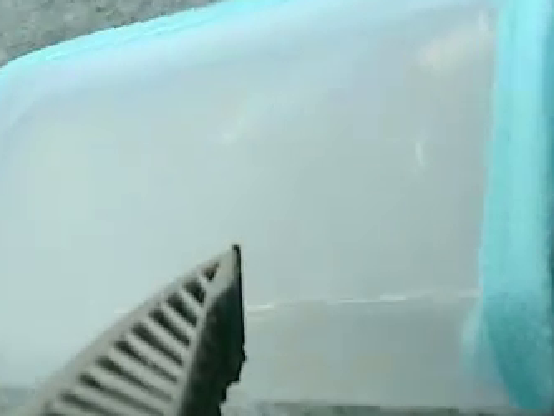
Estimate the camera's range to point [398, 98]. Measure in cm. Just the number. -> 19.4
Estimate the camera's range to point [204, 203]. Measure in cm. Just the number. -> 20.3
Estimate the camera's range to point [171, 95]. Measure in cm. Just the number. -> 21.9
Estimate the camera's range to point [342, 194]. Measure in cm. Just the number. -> 19.0
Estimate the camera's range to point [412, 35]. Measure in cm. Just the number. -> 20.0
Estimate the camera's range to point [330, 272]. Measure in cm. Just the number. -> 18.8
